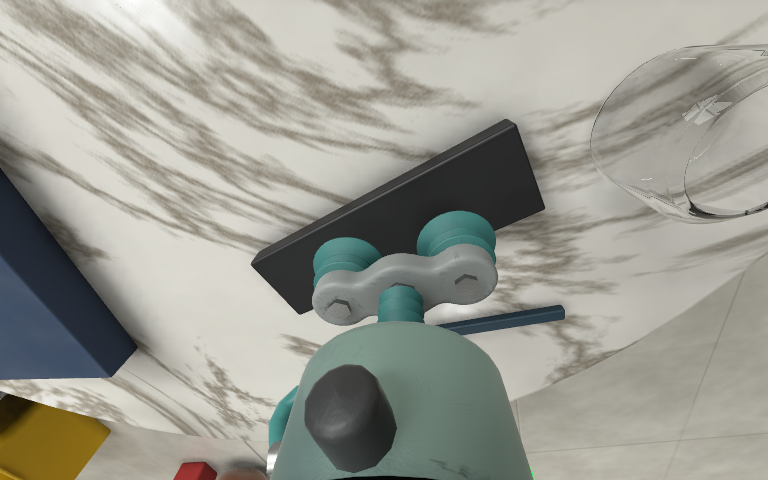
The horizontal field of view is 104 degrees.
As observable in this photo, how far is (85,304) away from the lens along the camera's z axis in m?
0.261

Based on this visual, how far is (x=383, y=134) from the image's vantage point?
189 mm

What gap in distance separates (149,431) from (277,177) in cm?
179.6

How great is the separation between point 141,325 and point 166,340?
0.026 meters

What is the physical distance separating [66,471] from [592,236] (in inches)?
77.44

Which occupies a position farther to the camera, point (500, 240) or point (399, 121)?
point (500, 240)

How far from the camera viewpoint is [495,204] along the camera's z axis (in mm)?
190

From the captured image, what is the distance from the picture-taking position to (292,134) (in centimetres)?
19.2

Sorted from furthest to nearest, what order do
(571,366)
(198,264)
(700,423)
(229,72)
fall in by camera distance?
(700,423)
(571,366)
(198,264)
(229,72)

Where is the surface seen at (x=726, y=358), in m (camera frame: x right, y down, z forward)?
(1.084, 0.375, 0.962)

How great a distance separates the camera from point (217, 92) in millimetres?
181

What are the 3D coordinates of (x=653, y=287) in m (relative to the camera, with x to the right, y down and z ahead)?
(0.213, 0.038, 0.240)

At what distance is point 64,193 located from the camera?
0.221 m

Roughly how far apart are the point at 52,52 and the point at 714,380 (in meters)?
1.654

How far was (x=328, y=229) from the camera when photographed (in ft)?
0.675

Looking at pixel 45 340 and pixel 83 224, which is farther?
pixel 45 340

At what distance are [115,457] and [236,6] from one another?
88.78 inches

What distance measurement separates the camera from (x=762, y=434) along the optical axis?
1.169 metres

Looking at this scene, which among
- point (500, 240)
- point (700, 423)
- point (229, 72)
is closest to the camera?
point (229, 72)

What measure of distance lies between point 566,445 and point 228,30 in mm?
1710

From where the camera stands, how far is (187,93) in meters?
0.182

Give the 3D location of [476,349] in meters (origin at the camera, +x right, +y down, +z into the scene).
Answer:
(0.020, 0.024, 0.067)
